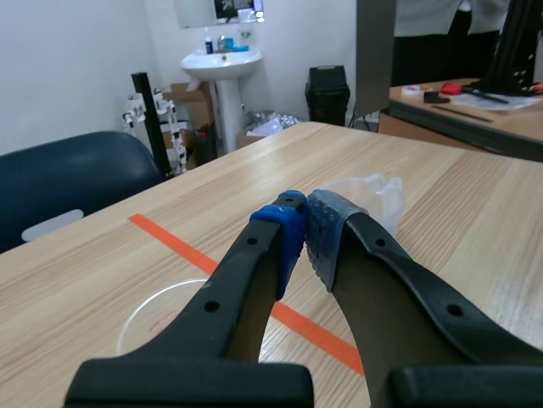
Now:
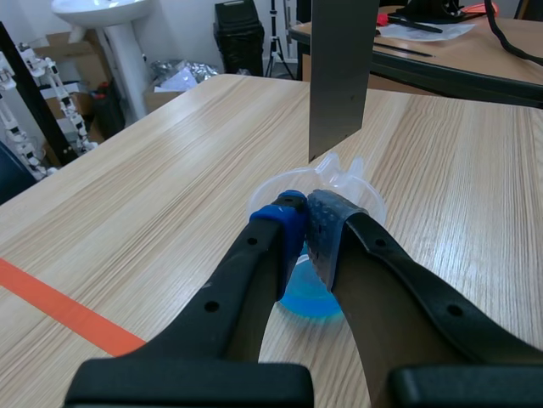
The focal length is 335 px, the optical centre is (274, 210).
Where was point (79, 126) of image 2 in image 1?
[181, 156]
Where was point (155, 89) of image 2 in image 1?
[247, 133]
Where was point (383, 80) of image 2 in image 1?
[445, 138]
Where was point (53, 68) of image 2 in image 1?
[173, 109]
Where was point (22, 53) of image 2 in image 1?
[154, 95]
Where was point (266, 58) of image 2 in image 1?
[349, 116]
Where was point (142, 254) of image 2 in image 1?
[238, 229]
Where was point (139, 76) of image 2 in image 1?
[236, 122]
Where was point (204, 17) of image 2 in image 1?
[298, 78]
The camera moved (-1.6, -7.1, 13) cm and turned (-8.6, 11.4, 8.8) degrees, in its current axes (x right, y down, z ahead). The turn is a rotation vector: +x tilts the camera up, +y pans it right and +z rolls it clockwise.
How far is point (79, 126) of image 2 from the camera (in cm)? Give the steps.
Match in image 1: (181, 156)
Lens distortion: small
Corrected for the turn = (181, 156) rotated by (8.6, -11.4, -8.8) degrees = (87, 118)
Parallax in x = 87 - 79 = 8 px, too small to triangulate
Estimated depth: about 181.4 cm
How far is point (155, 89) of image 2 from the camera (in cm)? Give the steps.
Match in image 1: (247, 133)
Lens distortion: small
Corrected for the turn = (247, 133) rotated by (8.6, -11.4, -8.8) degrees = (158, 84)
Parallax in y = 84 - 89 = -5 px, too small to triangulate
Estimated depth: about 217.7 cm
